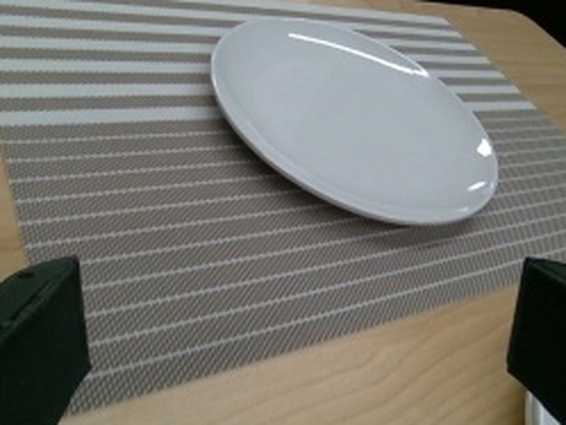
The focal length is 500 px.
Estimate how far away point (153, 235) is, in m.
0.231
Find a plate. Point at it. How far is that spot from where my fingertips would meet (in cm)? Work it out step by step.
Where the fingertips would meet: pixel (296, 285), depth ≈ 11.4 cm
Plate: pixel (337, 107), depth ≈ 34.1 cm
Forward = object depth - fingertip depth = 34.1 - 11.4 = 22.7 cm
Right of the fingertips ≈ 4.7 cm
Down from the fingertips ≈ -10.7 cm
Distance = sqrt(forward^2 + right^2 + down^2) = sqrt(22.7^2 + 4.7^2 + (-10.7)^2) = 25.5 cm
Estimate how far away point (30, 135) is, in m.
0.245
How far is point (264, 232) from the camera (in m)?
0.253
